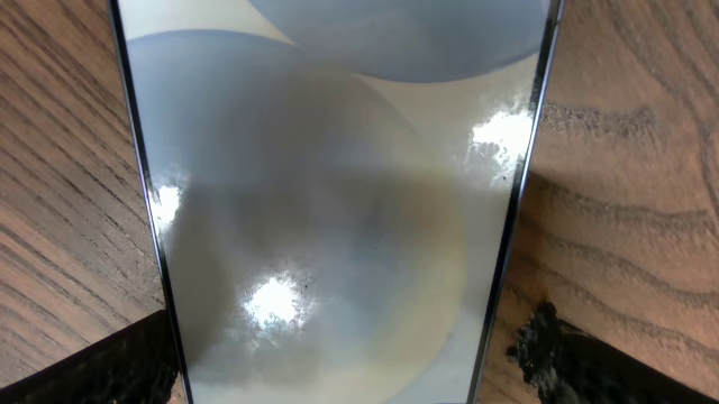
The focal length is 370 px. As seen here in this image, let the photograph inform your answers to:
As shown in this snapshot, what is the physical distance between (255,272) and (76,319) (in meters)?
0.054

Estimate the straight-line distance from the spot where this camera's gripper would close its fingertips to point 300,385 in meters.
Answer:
0.024

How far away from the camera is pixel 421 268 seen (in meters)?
0.086

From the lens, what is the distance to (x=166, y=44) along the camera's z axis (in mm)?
69

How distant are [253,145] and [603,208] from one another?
0.079m

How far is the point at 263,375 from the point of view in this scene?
99mm

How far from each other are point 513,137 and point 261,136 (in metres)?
0.052

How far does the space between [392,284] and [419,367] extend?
0.028 meters

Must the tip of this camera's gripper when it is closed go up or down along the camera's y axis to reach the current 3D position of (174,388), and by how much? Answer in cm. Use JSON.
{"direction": "down", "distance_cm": 2.1}

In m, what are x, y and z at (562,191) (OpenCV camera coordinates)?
(0.045, -0.003, 0.081)

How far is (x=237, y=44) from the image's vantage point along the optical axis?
0.069m

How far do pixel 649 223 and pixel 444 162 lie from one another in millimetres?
52

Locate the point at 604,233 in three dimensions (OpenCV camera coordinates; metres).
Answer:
(0.058, 0.007, 0.085)

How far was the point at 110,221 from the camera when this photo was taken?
0.086m

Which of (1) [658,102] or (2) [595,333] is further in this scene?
(2) [595,333]

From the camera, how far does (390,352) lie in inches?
3.77

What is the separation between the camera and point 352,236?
83mm

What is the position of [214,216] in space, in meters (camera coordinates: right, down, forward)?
(-0.033, 0.003, 0.082)

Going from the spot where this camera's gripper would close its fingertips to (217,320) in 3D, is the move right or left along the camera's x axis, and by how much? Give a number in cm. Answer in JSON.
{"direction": "left", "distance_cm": 3.5}

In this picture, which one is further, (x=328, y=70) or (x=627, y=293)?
(x=627, y=293)

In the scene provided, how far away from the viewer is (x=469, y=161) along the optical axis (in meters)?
0.077

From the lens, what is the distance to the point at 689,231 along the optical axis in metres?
0.085

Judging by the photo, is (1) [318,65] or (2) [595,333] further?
(2) [595,333]

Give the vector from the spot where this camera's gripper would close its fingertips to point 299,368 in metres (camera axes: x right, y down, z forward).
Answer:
(-0.016, 0.011, 0.003)
